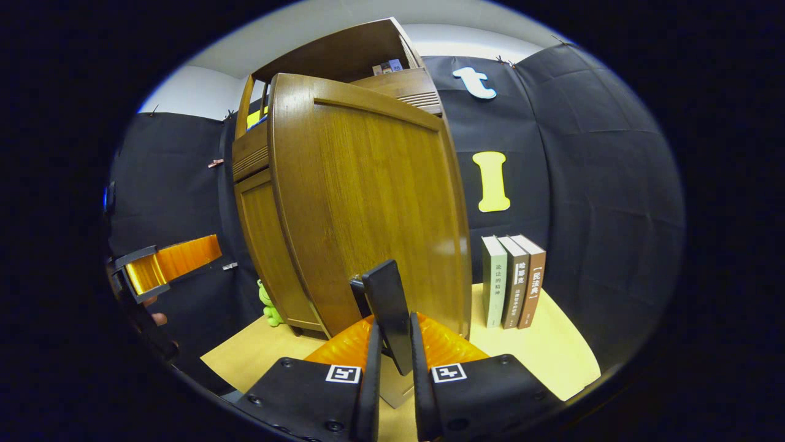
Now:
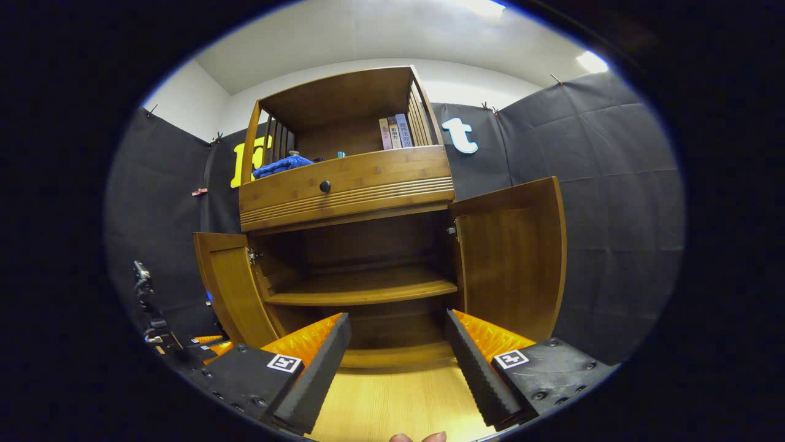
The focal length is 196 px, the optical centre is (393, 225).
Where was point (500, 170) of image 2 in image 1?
[525, 117]
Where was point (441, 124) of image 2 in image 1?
[451, 72]
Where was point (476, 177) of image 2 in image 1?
[497, 122]
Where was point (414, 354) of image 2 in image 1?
hidden
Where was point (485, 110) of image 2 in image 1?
[501, 62]
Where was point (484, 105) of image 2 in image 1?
[499, 59]
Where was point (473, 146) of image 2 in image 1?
[491, 92]
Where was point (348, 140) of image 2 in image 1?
hidden
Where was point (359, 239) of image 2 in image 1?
hidden
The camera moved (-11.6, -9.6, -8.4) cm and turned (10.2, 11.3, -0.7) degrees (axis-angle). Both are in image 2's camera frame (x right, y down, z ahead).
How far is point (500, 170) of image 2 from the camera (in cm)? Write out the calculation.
Same point in image 1: (525, 117)
Lens distortion: too large to triangulate
Depth ≈ 101.8 cm
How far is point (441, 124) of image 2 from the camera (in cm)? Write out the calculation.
Same point in image 1: (451, 72)
Lens distortion: too large to triangulate
Depth ≈ 98.6 cm
